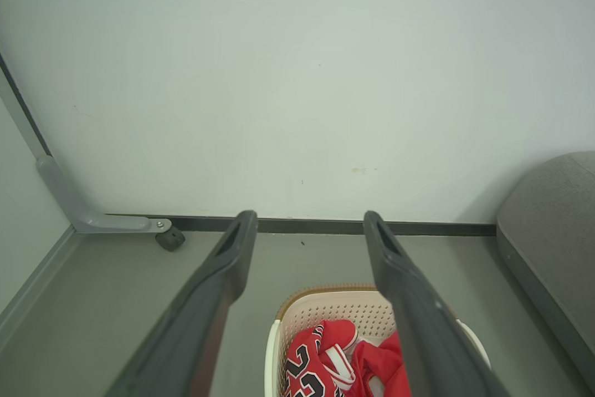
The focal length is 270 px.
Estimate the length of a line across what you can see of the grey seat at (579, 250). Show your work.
Actual size ≈ 42.6 cm
Edge pixels: (579, 152), (579, 370)
Size in the image = 370 − 152 = 218 px
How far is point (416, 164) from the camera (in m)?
0.60
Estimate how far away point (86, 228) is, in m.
0.57
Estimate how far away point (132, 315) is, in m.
0.52
